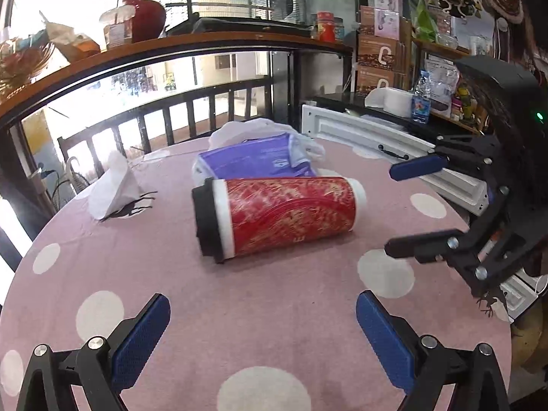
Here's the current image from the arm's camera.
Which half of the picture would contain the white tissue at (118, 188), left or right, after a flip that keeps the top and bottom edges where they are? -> Right.
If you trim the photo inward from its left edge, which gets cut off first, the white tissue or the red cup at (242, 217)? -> The white tissue.
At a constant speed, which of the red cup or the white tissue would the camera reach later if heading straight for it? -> The white tissue.
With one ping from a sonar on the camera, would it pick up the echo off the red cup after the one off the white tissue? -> No.
